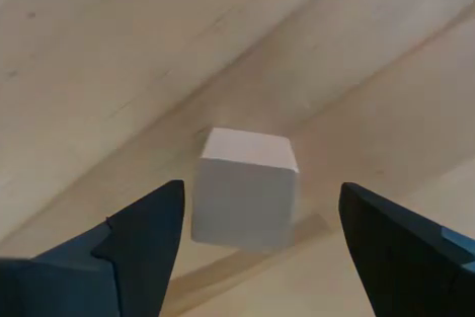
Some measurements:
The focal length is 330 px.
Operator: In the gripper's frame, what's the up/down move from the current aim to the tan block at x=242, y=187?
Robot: Move 0.4 inches up.
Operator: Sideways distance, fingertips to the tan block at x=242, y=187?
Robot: Estimate: 0.3 inches left.
